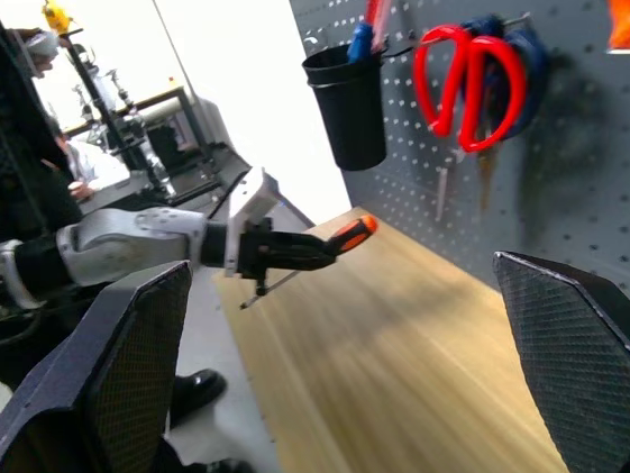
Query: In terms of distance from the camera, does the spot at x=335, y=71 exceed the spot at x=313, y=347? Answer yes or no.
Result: No.
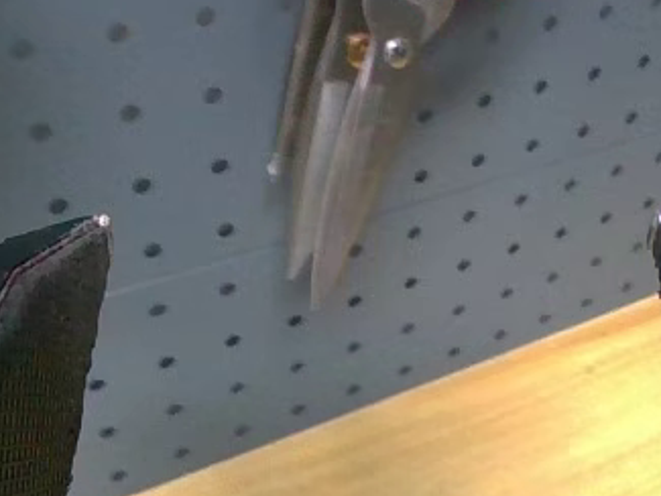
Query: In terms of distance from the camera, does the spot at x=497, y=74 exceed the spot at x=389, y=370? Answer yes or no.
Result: No.
